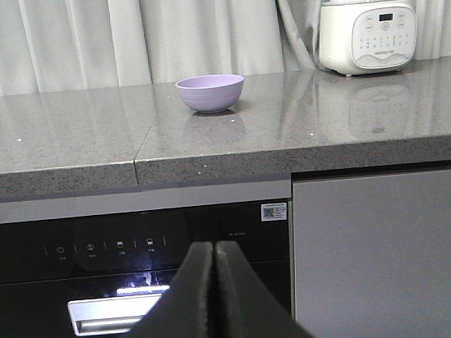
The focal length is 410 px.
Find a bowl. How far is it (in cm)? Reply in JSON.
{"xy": [209, 93], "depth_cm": 74.2}
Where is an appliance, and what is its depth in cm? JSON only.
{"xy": [367, 29], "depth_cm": 92.1}
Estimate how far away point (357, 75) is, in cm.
100.7
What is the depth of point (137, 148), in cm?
63.4
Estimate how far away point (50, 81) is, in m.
1.18
